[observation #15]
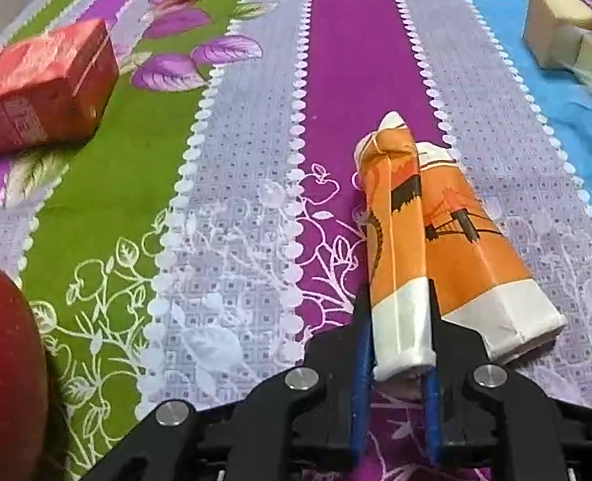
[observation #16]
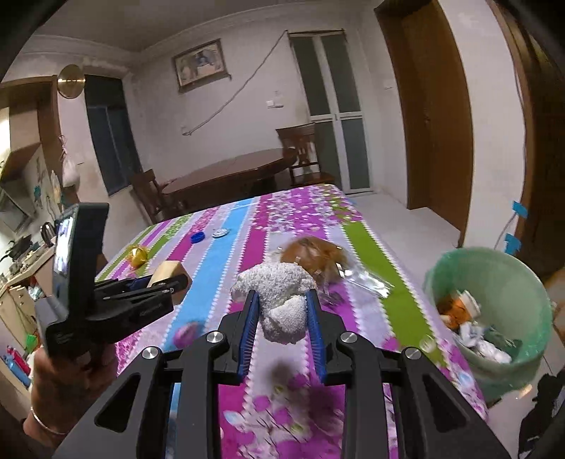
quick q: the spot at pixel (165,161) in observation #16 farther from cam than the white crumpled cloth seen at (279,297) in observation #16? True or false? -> True.
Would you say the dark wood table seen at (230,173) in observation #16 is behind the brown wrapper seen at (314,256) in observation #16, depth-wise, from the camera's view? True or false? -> True.
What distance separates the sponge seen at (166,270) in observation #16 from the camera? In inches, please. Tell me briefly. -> 8.8 inches.
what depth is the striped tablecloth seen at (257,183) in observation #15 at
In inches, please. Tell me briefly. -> Approximately 6.4 inches.
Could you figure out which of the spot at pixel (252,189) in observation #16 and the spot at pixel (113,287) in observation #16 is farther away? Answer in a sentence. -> The spot at pixel (252,189) in observation #16 is further away.
